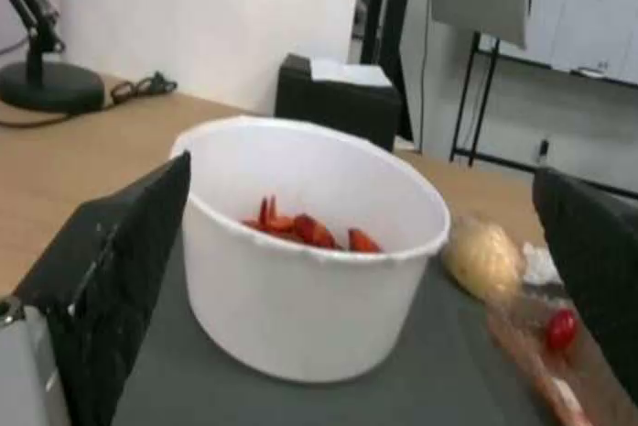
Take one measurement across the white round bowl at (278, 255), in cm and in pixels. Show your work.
Actual span ≈ 21.7 cm
Edges: (230, 354), (339, 133)
Span in the image = √((339 − 230)² + (354 − 133)²) = 246 px
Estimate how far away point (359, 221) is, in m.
0.456
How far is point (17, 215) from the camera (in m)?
0.429
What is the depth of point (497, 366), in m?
0.387
